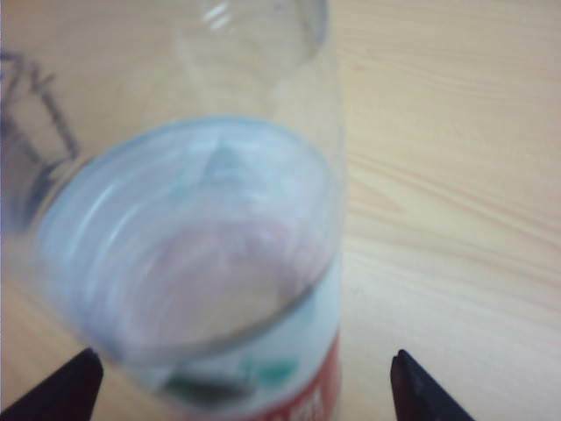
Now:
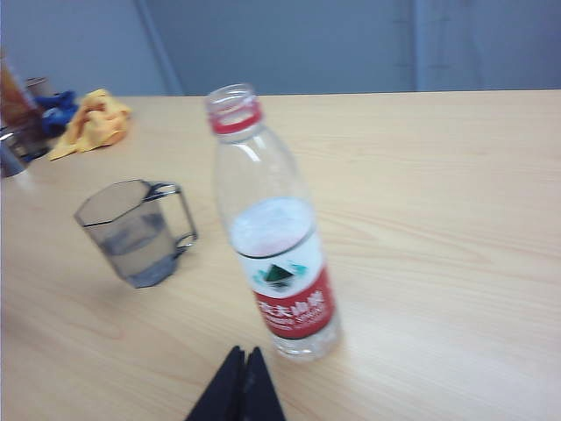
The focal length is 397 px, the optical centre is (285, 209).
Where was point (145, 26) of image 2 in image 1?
out of view
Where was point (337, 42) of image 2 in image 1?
out of view
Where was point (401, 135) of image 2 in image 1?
[436, 37]
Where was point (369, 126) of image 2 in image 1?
[386, 17]
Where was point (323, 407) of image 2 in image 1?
out of view
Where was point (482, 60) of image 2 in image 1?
out of view
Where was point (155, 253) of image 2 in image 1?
out of view
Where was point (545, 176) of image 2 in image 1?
out of view
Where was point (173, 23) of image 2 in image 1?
out of view
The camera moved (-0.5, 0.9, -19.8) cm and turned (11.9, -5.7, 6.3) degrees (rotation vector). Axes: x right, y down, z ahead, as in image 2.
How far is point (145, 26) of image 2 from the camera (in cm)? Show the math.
Match in image 1: out of view, so can't triangulate
Estimated depth ≈ 238.1 cm
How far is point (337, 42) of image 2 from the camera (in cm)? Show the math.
Match in image 1: out of view, so can't triangulate
Estimated depth ≈ 190.6 cm
